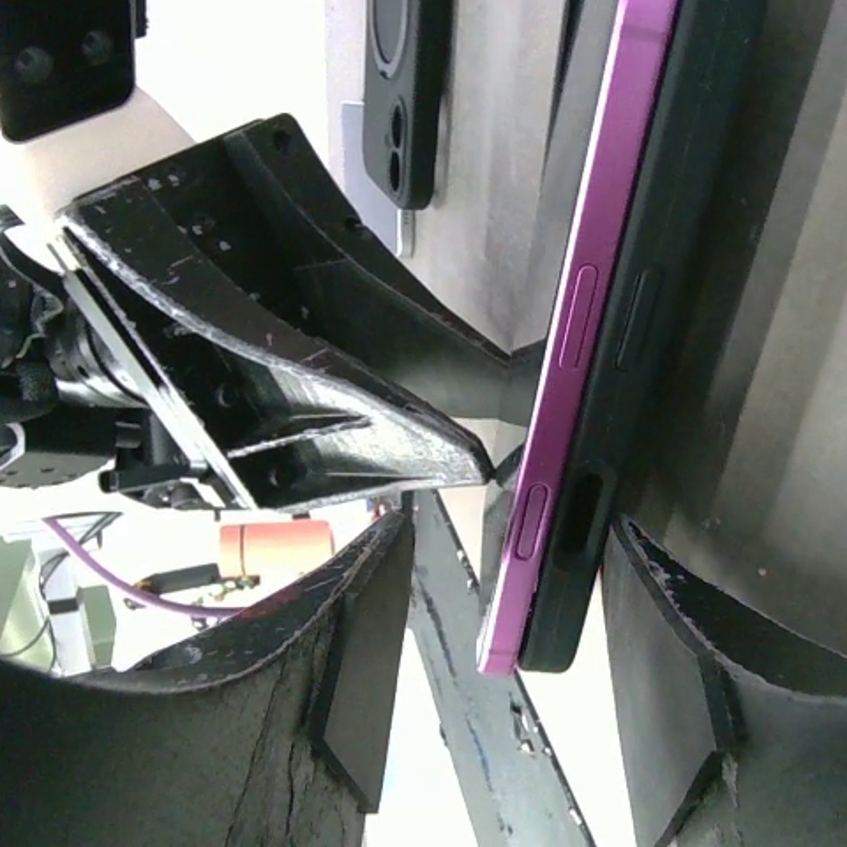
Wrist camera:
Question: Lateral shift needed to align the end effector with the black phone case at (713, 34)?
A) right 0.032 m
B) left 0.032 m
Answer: A)

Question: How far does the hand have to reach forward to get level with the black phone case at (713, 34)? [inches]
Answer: 1.1 in.

